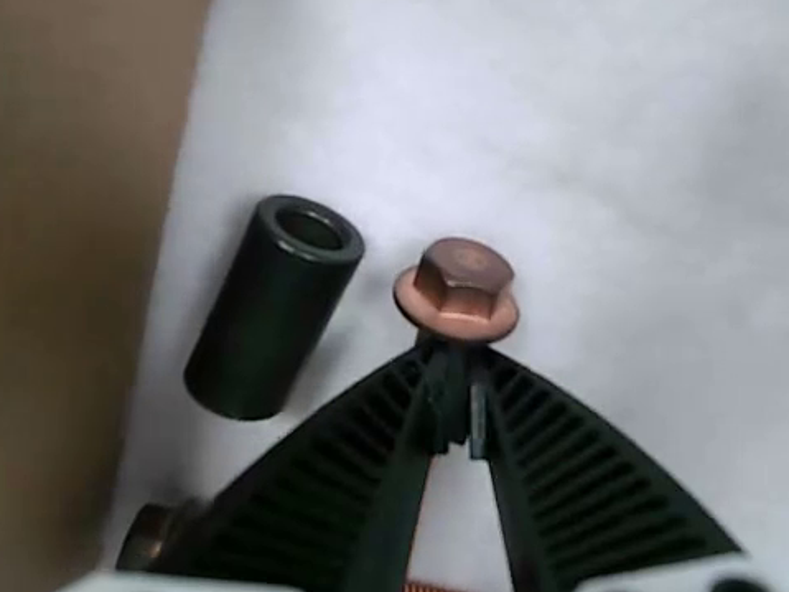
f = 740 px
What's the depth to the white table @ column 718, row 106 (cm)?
Around 11.2cm.
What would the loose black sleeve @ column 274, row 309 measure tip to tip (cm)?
Around 3.7cm.
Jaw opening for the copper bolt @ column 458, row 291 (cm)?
Around 1.9cm.
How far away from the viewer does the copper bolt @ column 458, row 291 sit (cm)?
Around 11.4cm.
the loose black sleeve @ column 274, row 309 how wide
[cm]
Around 1.7cm.
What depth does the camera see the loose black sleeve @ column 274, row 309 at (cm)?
Around 11.2cm.
